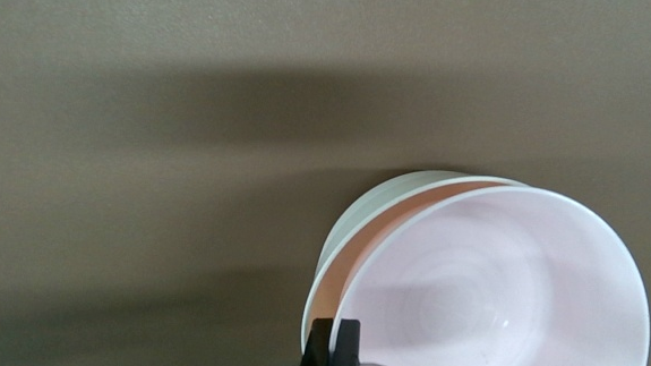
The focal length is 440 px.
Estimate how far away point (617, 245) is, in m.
0.161
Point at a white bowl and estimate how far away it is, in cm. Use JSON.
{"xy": [503, 294], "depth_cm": 20.6}
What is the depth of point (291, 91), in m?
0.175
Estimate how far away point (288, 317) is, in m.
0.205
